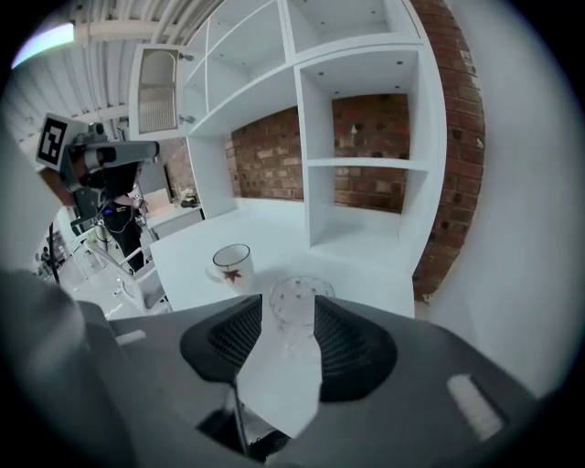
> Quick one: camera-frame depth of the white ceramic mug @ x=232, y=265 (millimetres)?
~238 millimetres
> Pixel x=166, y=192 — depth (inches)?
~71.0 inches
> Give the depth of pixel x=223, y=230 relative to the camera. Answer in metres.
~0.624 metres
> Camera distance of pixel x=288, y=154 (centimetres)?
~65.1 centimetres
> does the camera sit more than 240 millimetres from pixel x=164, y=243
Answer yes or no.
yes
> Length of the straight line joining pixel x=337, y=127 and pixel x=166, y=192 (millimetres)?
~2591 millimetres
